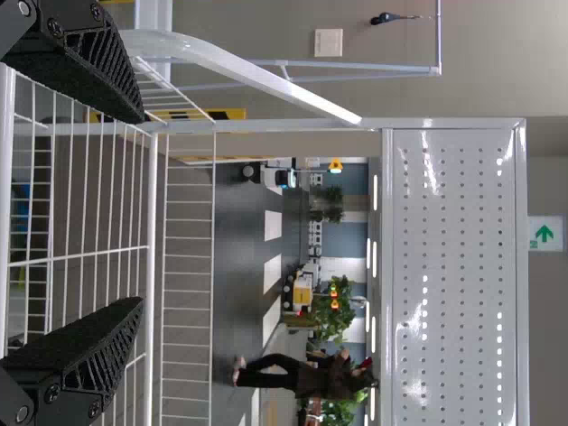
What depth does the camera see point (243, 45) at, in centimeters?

159.9

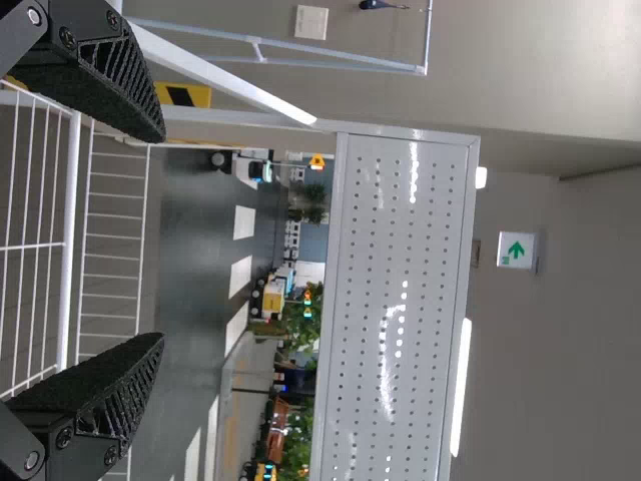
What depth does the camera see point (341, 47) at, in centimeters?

151.6

